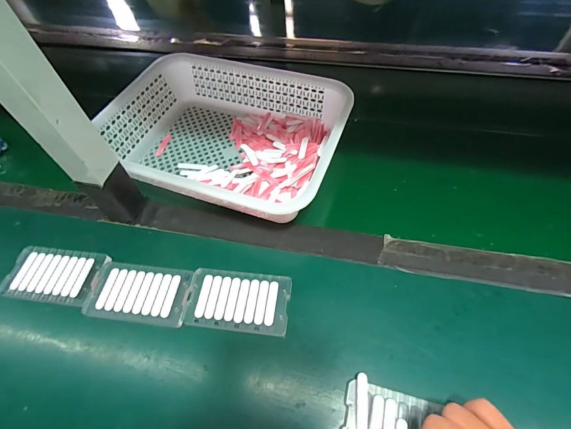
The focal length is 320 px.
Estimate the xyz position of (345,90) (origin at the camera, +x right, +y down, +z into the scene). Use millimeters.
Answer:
(92, -190, 478)

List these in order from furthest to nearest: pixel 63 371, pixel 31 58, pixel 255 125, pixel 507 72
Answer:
pixel 507 72, pixel 255 125, pixel 63 371, pixel 31 58

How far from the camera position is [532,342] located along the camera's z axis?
35.4cm

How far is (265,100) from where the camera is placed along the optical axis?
0.56m

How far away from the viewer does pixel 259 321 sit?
14.68 inches

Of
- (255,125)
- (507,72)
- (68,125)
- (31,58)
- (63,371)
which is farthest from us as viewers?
(507,72)

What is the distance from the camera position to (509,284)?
1.258 feet

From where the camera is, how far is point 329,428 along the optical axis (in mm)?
323

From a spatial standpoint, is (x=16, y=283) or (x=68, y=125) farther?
(x=16, y=283)

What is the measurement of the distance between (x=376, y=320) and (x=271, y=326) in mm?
122

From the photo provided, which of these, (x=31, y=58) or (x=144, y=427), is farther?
(x=144, y=427)

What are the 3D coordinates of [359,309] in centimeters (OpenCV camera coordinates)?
(8.9, 11.2, 37.9)

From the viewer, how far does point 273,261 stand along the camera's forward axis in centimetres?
42.5

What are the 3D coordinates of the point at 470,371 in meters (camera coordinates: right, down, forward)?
(0.197, 0.166, 0.338)

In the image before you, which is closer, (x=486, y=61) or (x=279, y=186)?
(x=279, y=186)

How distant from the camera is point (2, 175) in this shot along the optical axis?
23.70 inches

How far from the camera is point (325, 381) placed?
0.35 m

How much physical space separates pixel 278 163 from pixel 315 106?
128 millimetres

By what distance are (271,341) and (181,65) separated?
492mm

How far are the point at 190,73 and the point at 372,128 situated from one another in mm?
543

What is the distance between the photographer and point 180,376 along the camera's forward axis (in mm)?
360

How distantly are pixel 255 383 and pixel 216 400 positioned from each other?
43 millimetres

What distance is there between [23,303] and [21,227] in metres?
0.14
